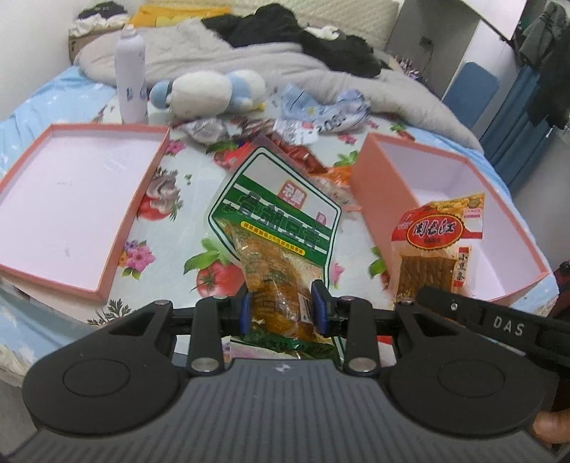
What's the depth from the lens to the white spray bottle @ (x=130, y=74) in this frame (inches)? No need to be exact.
14 in

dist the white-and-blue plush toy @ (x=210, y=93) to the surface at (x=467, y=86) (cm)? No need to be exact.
183 cm

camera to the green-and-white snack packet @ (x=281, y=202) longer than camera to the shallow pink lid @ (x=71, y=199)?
No

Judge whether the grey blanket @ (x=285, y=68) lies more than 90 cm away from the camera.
No

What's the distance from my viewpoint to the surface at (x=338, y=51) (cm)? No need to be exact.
81 cm

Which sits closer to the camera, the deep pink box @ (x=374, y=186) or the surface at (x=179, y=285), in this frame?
The surface at (x=179, y=285)

